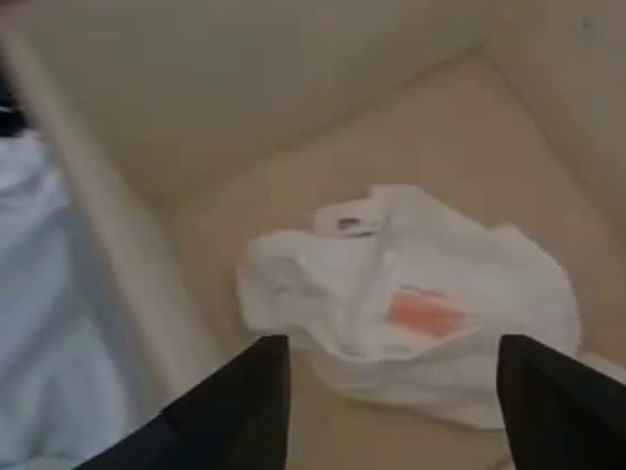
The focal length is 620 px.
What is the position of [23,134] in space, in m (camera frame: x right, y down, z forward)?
(-0.170, -0.059, 0.373)

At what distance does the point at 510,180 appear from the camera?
1.394 ft

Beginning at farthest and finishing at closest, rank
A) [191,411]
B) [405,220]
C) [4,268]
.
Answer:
[405,220]
[4,268]
[191,411]

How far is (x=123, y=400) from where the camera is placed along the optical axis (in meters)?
0.331

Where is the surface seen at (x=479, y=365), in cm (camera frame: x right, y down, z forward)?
(9.7, 7.6, 35.2)

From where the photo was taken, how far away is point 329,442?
0.373 metres

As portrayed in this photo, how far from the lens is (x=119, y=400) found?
0.331 metres

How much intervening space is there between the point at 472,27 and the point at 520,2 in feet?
0.120

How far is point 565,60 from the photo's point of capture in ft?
1.252

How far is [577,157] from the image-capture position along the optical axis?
1.358 feet

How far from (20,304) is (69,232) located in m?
0.052

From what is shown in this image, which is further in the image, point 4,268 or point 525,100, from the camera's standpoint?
point 525,100

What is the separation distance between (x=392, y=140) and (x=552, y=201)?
0.118 meters

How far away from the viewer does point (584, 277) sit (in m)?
0.397

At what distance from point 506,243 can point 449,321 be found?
0.211ft

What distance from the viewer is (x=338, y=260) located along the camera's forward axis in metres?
0.384

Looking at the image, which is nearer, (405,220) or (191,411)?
(191,411)

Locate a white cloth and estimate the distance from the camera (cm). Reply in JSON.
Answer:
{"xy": [415, 299], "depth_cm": 35.9}
